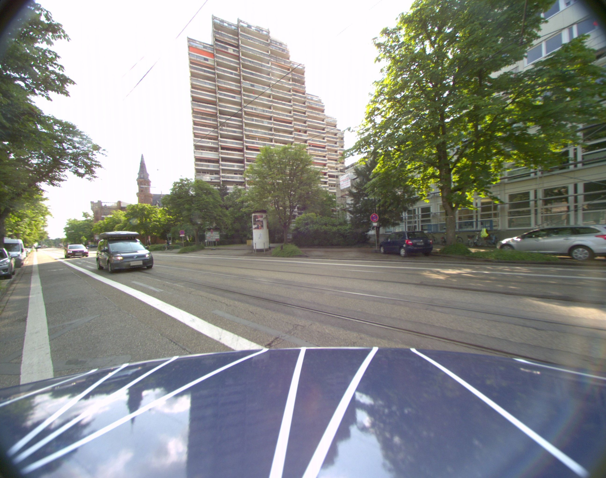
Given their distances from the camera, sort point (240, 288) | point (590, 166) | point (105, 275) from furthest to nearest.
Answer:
point (590, 166) > point (105, 275) > point (240, 288)

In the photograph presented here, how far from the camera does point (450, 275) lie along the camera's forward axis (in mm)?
7831

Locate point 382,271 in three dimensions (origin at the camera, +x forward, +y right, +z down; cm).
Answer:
(977, 359, 139)

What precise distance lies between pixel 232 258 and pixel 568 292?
1716 centimetres

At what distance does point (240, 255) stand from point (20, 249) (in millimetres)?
20365

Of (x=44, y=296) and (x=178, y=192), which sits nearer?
(x=44, y=296)

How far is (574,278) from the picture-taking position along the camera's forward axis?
6.45 meters

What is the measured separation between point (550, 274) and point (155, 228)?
60.1 m

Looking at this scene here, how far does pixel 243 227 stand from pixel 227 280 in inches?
1478

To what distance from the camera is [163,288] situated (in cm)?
733

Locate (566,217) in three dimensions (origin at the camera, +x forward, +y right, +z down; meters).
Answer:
(14.14, 17.41, -1.60)

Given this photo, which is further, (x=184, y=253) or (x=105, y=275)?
(x=184, y=253)

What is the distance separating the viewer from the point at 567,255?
8.53 metres

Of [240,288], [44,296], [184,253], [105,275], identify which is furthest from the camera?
[184,253]

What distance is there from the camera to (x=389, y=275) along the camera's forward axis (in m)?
8.83

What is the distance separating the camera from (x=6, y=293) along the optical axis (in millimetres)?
8401

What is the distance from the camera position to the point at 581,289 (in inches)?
206

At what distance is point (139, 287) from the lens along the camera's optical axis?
7877 millimetres

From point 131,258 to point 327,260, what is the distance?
11.5 metres

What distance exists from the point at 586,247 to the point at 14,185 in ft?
89.6

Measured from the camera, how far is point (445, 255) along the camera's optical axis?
12.4 m

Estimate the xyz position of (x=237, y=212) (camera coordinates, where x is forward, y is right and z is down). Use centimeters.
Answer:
(4088, -1285, -550)

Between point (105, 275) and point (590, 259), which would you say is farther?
point (105, 275)
